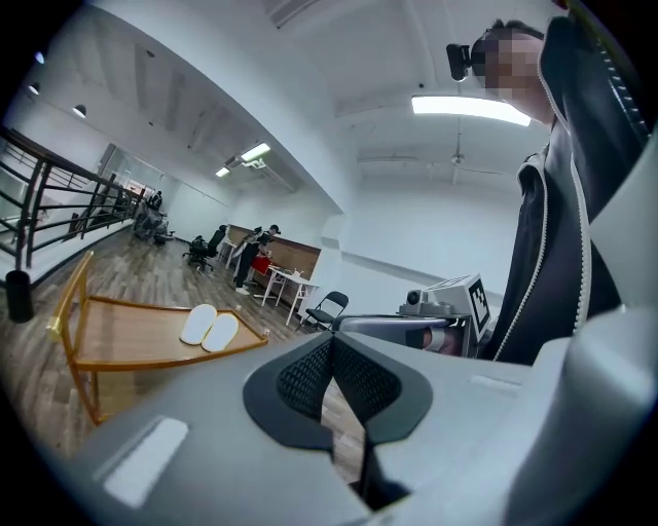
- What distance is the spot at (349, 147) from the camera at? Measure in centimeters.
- Somewhere near 232.6 centimeters.
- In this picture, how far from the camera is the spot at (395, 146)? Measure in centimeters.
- The depth is 212.7 centimeters.
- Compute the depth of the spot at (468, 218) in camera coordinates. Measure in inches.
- 71.6 inches.
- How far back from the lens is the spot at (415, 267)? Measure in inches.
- It's about 82.2 inches away.
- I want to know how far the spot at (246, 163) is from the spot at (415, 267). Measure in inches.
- The distance is about 169.9 inches.
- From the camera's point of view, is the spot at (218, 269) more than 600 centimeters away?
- no
